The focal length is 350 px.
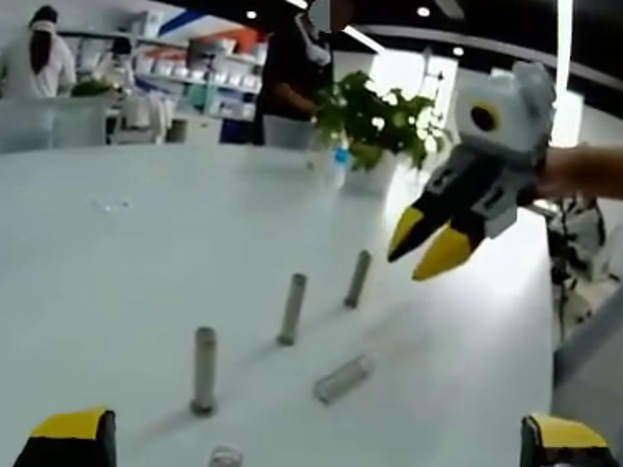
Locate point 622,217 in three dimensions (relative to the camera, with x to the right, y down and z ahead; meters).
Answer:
(4.042, -0.290, 3.234)

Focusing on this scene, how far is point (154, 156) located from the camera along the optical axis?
892 millimetres

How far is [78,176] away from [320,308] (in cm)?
59.1

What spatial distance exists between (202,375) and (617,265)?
5118 millimetres

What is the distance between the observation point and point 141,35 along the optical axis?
395.7cm

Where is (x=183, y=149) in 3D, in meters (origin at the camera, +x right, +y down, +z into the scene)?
(-0.417, -0.275, 1.065)

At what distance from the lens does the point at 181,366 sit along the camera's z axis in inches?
8.46

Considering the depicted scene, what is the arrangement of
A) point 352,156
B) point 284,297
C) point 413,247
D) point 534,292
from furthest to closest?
1. point 352,156
2. point 534,292
3. point 284,297
4. point 413,247

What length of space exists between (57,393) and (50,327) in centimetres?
7.2

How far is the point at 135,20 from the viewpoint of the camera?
387.1 cm

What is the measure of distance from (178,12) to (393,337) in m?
5.56

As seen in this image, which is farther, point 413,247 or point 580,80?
point 580,80

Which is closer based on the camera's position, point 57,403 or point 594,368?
point 57,403

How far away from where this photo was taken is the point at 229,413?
18.7 cm

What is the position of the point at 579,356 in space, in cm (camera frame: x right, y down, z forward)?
(30.2, 13.5, 29.2)

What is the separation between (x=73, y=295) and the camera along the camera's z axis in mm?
252

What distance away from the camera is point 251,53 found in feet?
16.57

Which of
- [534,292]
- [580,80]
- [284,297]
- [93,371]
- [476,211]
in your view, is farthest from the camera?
[580,80]

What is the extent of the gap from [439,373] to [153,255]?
1.020 ft

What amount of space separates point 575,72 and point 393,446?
5.34m

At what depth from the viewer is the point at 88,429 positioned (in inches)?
2.93

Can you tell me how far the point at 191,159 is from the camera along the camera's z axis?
929 millimetres

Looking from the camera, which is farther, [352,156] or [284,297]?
[352,156]
